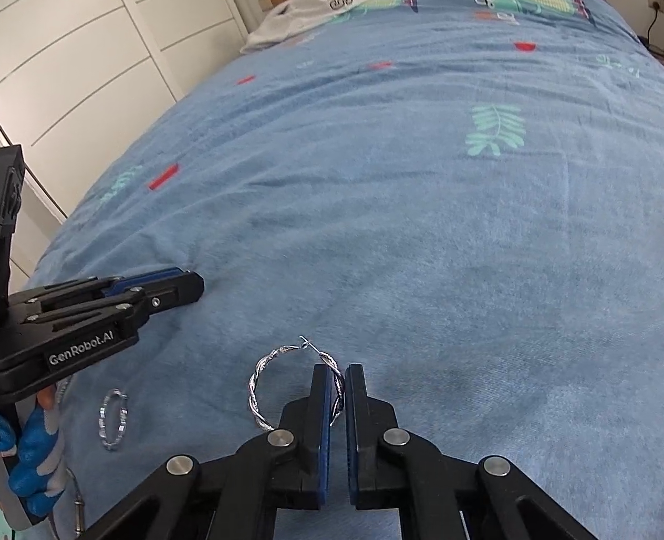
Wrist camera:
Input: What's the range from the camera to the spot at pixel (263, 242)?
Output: 19.6 cm, roughly.
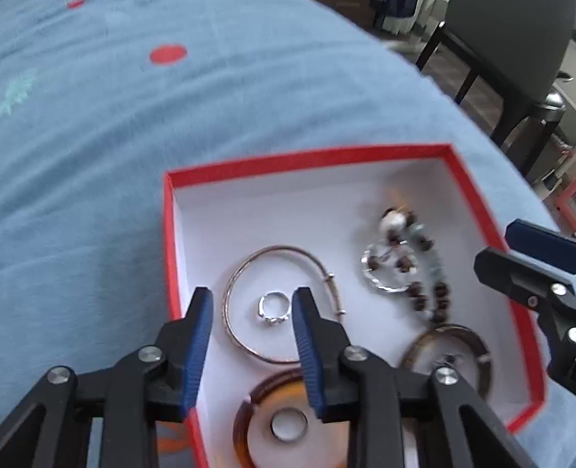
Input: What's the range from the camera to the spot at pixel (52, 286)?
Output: 14.9 cm, roughly.
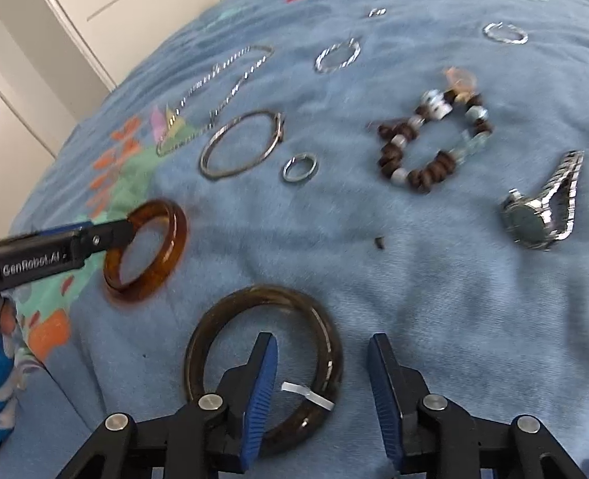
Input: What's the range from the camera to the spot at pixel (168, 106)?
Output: 30.2 cm, roughly.
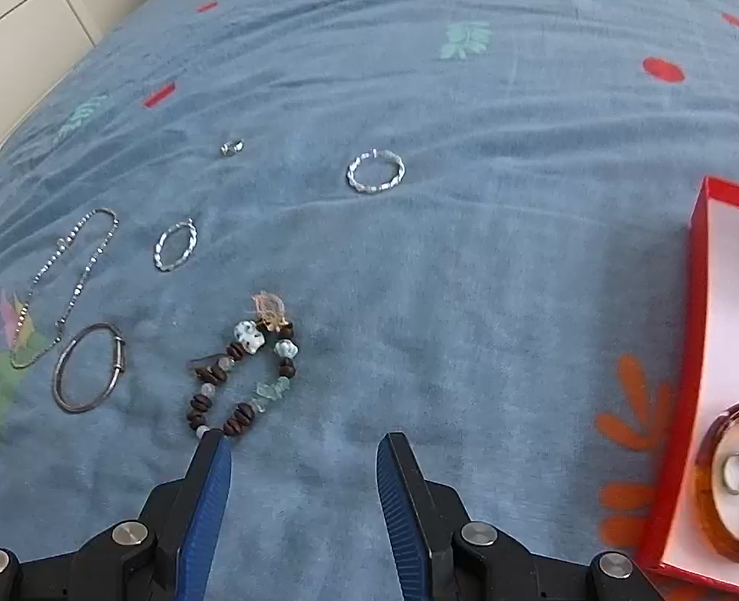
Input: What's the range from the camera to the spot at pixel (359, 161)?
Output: 32.0 cm, roughly.
